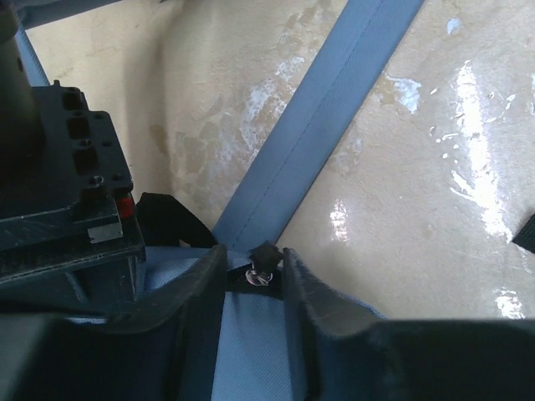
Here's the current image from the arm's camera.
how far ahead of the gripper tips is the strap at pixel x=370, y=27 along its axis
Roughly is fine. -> 6 in
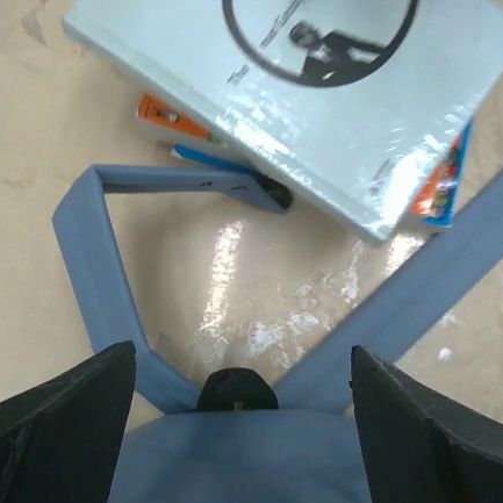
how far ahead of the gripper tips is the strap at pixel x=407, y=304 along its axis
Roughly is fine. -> 5 in
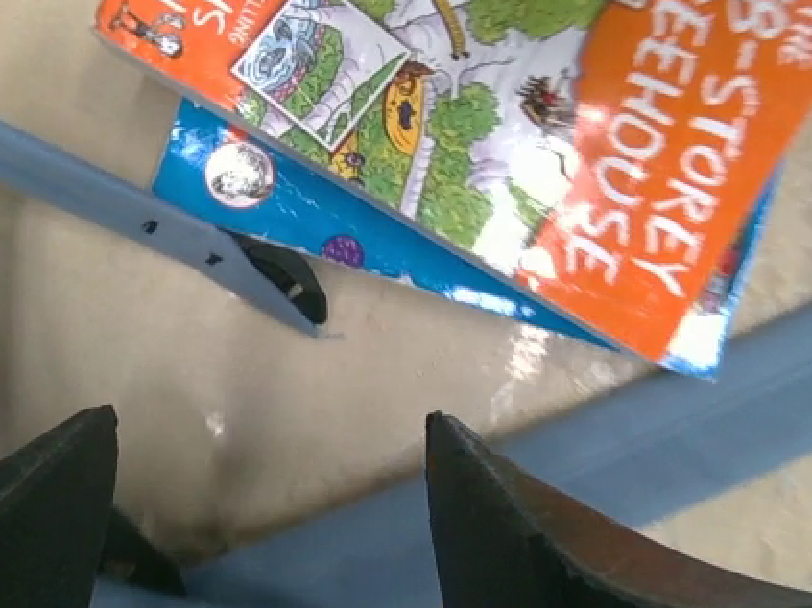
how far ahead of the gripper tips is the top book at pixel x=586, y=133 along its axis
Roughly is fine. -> 4 in
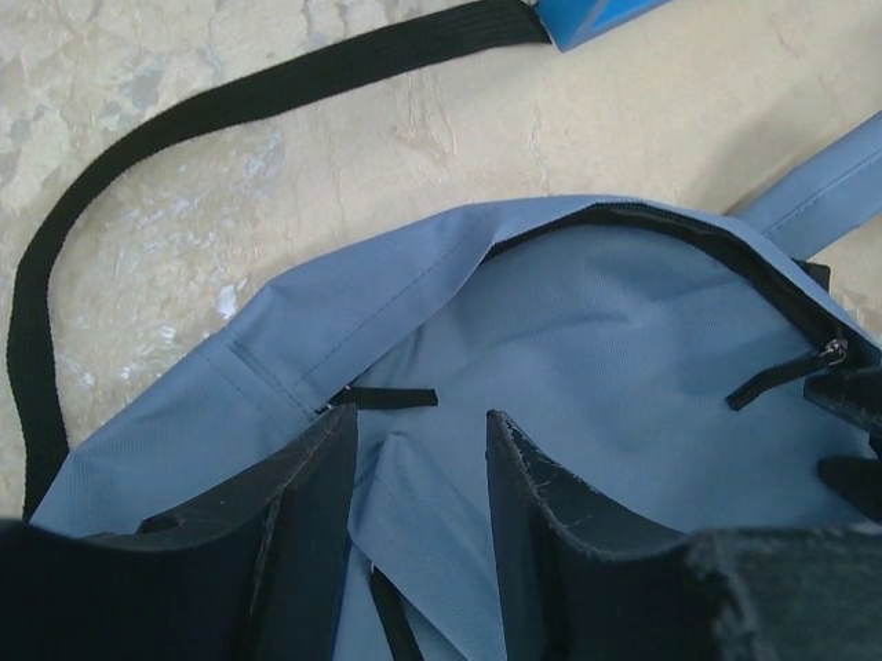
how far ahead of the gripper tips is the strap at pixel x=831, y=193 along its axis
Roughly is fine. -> 6 in
